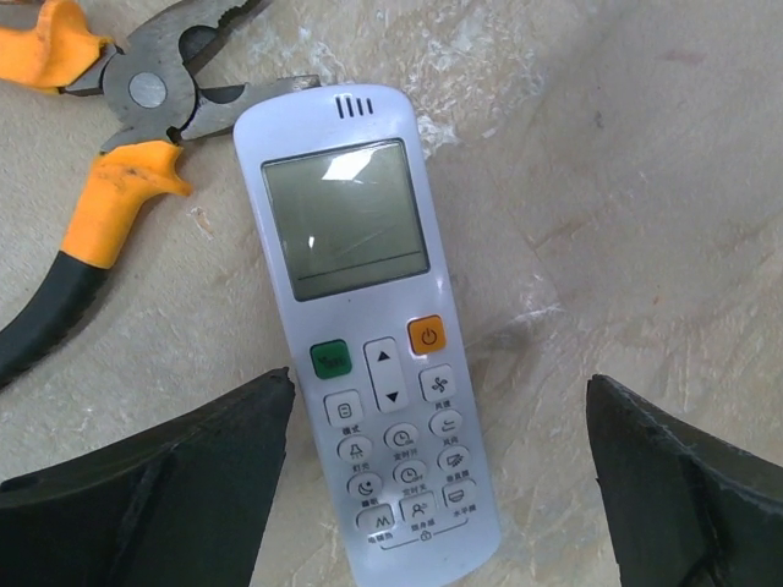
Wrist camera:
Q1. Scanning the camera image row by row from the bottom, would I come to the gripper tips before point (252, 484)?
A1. No.

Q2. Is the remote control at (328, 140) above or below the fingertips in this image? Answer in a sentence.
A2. In the image, the remote control at (328, 140) is above the fingertips.

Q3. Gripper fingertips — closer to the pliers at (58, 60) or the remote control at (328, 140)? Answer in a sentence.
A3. The remote control is nearer.

